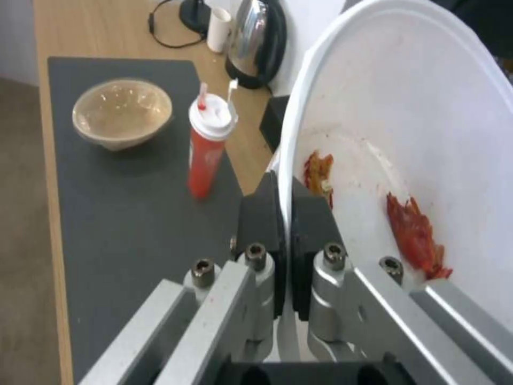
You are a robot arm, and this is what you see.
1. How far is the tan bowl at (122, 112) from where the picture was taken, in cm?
64.9 centimeters
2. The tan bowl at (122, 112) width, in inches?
6.1 inches
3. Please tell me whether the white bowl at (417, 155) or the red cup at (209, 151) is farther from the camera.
the red cup
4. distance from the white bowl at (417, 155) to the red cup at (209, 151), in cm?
39.8 centimeters
